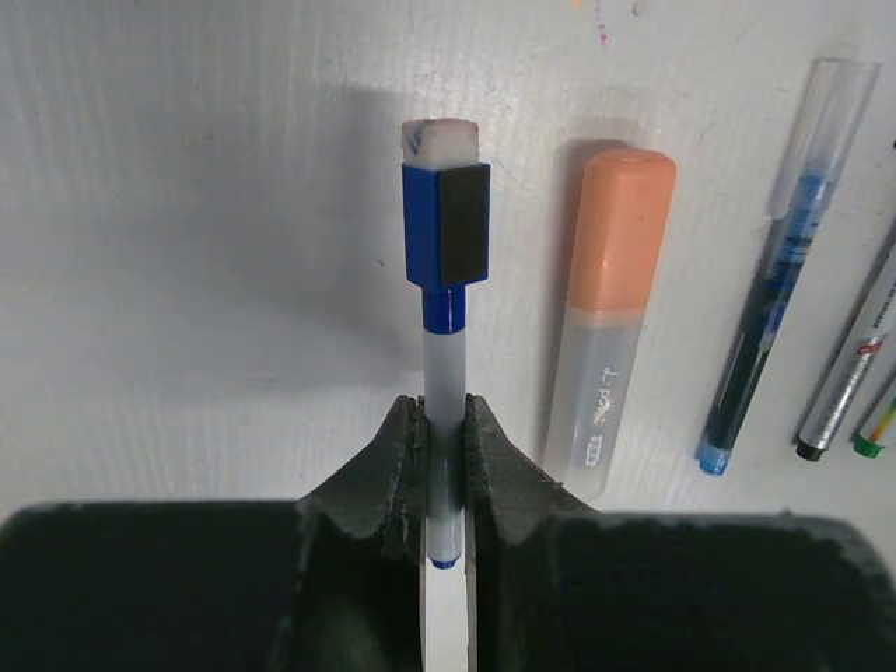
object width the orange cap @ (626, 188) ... 2 centimeters
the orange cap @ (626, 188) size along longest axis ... 4 centimeters
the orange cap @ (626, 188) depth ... 13 centimeters
